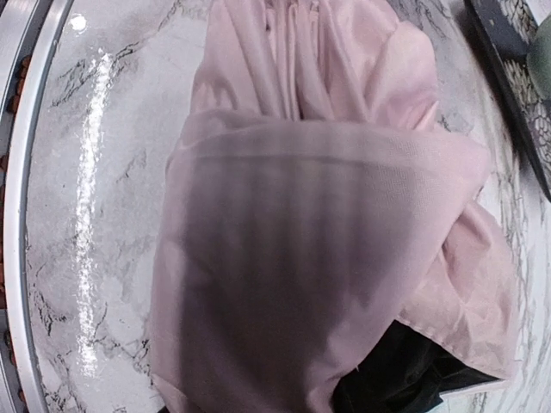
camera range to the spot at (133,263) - 10.0 cm
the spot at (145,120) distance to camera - 10.3 cm
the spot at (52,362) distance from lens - 8.7 cm
